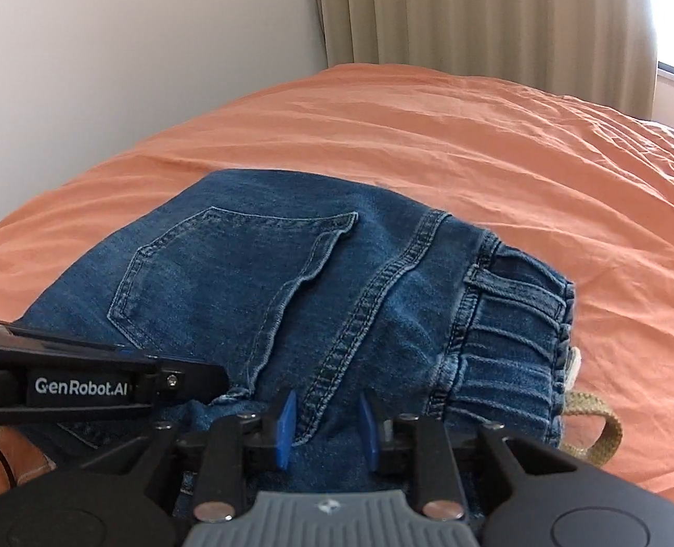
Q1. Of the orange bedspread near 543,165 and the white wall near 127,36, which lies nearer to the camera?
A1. The closer one is the orange bedspread.

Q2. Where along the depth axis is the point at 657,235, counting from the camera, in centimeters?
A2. Looks like 27.0 centimeters.

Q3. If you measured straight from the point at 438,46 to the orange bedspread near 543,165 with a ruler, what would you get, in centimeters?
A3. Around 125.5 centimeters, point to point.

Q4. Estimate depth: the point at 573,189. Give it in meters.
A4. Around 0.325 meters.

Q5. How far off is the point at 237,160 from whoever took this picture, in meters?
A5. 0.390 meters or so.

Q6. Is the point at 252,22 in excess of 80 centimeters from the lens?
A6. Yes

